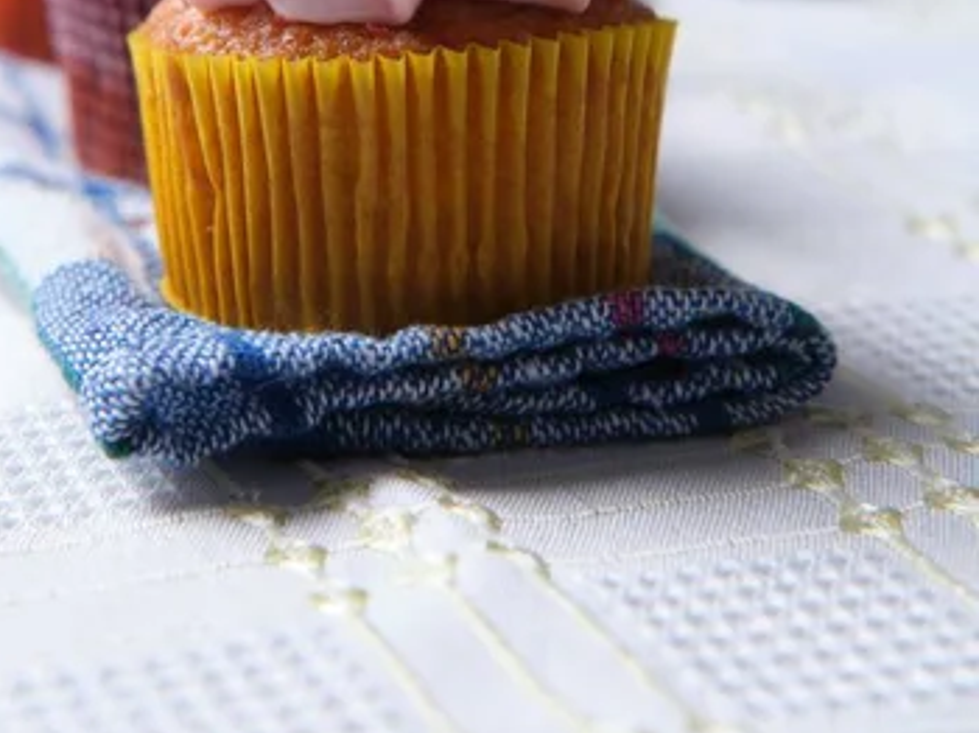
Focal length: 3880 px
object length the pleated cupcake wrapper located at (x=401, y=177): 2.7 inches
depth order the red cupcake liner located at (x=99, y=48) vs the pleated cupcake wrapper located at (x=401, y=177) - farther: The red cupcake liner
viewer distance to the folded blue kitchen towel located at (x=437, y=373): 19.9 inches
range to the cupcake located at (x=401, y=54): 20.7 inches
